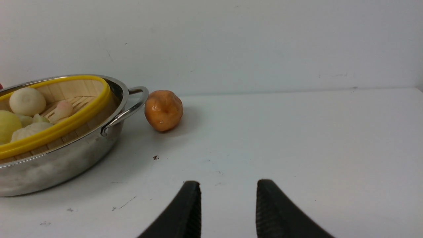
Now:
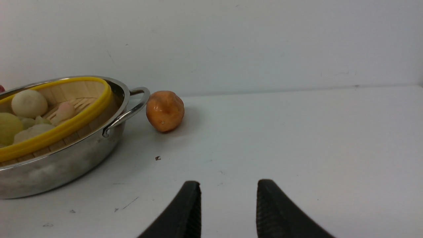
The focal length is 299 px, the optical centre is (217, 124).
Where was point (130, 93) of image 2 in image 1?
[129, 92]
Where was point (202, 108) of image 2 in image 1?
[201, 108]
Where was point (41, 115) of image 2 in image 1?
[39, 113]
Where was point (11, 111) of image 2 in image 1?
[9, 109]
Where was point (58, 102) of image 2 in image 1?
[56, 100]
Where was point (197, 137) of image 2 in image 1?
[196, 137]
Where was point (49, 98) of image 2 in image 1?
[47, 96]
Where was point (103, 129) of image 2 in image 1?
[102, 127]
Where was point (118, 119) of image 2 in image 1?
[116, 118]
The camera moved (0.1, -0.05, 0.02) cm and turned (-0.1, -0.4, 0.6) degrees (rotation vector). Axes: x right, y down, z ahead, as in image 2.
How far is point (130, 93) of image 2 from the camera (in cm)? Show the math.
In image 1: (129, 92)
Lens distortion: small
Corrected for the turn = (129, 92) rotated by (0.1, 0.4, -0.6) degrees = (131, 92)
Parallax in x = 131 − 130 = 1 px, too small to triangulate
Depth ≈ 45.7 cm
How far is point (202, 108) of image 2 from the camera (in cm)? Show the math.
In image 1: (201, 108)
Lens distortion: small
Corrected for the turn = (201, 108) rotated by (0.1, 0.4, -0.6) degrees = (203, 108)
Parallax in x = 203 − 202 = 1 px, too small to triangulate
Depth ≈ 53.7 cm
